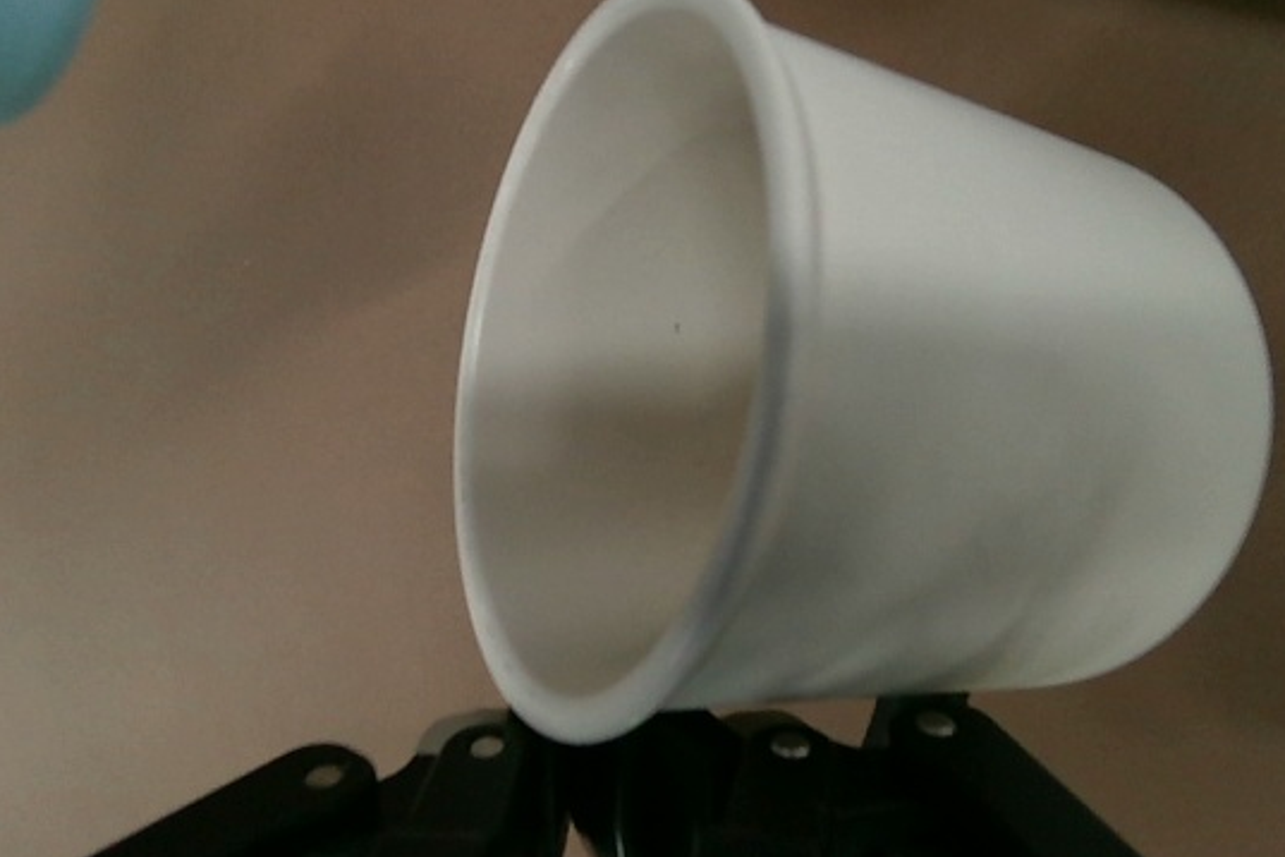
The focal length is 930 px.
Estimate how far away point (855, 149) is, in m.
0.09
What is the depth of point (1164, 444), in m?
0.11
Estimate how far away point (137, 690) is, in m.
0.48
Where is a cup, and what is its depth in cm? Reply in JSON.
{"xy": [867, 391], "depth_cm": 8.6}
